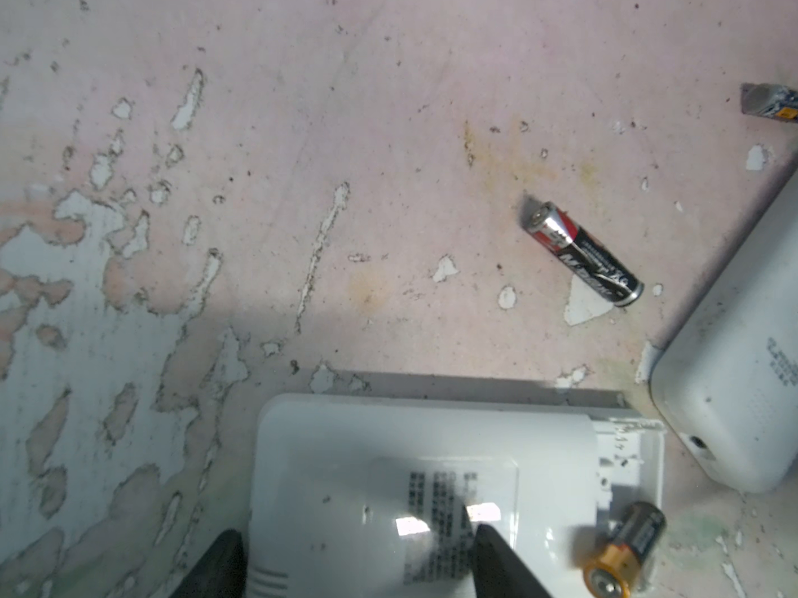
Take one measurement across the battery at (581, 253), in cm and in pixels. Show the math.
Physical size ≈ 4.5 cm
Edge pixels: (534, 212), (635, 299)
Size in the image = √((635 − 534)² + (299 − 212)²) = 133 px
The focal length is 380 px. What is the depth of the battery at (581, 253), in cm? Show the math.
Distance from the camera = focal length × physical size ÷ size in the image = 380 × 4.5 ÷ 133 = 12.9 cm
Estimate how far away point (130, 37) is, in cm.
9.6
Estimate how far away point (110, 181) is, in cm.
9.4
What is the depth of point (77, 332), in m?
0.09
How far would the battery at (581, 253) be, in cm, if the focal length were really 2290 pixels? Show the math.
Distance from the camera = focal length × physical size ÷ size in the image = 2290 × 4.5 ÷ 133 = 77.5 cm
